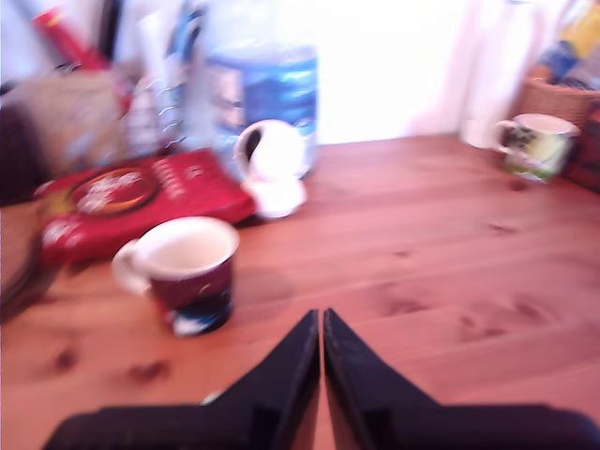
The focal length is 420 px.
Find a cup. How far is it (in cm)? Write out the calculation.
Location: (182, 260)
Edge pixels: (149, 231), (232, 306)
Size in the image = √((232 − 149)² + (306 − 231)²) = 112 px
Real size ≈ 10.0 cm
Depth = focal length × real size ÷ size in the image = 420 × 10.0 ÷ 112 = 37.5 cm
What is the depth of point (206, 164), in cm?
55.8
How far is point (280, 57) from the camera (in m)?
0.54
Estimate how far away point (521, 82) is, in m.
0.70
